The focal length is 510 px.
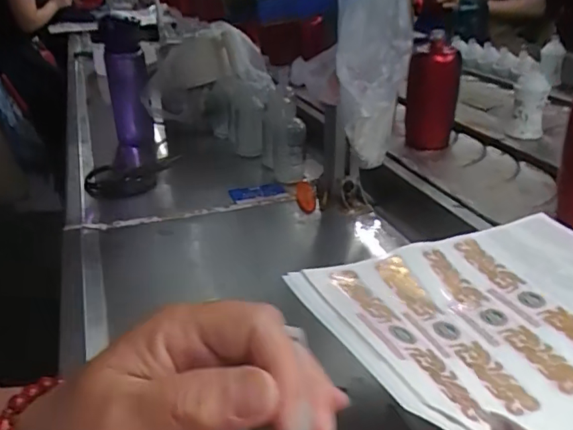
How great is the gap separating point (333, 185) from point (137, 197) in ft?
1.01

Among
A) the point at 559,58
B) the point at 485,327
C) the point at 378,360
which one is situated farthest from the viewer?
the point at 559,58

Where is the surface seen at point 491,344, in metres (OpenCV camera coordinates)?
(0.163, 0.102, 0.405)

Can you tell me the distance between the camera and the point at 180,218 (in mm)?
720

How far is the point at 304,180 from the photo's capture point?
82.4 cm

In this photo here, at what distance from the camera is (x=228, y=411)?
0.569 feet

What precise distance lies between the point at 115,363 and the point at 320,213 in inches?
21.86

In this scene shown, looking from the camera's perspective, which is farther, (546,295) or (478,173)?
(478,173)

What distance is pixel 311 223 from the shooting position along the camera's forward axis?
0.73m

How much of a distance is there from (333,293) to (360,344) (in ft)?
0.22

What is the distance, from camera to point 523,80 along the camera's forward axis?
85.9 centimetres

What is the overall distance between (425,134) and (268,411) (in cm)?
76.8

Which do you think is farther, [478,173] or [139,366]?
[478,173]

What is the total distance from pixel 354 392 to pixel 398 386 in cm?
11.3

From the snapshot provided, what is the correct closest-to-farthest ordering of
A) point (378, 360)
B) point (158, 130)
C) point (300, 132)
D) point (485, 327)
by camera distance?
point (378, 360), point (485, 327), point (300, 132), point (158, 130)

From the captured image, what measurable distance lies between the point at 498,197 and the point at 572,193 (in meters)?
0.14

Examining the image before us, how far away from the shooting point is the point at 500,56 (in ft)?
4.29

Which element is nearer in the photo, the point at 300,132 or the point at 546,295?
the point at 546,295

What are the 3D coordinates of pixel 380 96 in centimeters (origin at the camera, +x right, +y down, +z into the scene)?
(9.6, -12.1, 52.4)

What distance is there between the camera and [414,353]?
1.215ft

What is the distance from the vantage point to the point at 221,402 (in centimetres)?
17.4

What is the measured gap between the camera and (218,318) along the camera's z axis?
0.633 ft

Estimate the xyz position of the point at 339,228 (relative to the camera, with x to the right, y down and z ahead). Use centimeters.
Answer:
(7.7, 1.9, 74.0)
